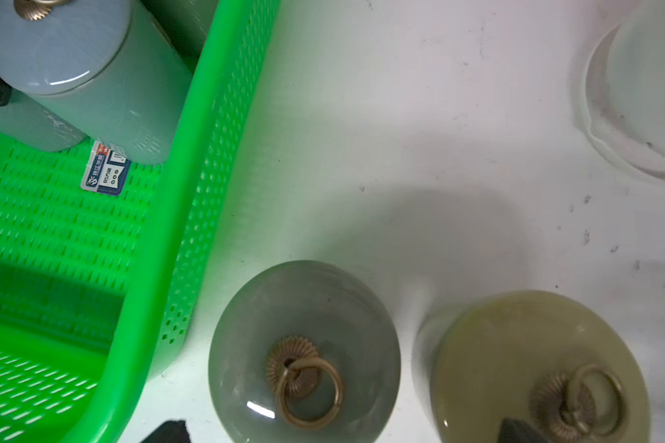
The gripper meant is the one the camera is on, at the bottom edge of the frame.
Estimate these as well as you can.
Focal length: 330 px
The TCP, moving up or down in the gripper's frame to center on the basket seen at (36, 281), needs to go 36 millimeters down.
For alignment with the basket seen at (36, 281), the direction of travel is left.
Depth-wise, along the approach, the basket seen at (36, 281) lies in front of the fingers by 138 millimeters.
